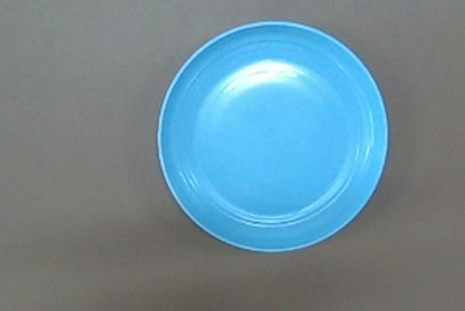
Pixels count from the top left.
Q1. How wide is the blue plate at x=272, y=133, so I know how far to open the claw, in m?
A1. 0.196

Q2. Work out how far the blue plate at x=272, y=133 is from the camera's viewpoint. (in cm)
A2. 53.2

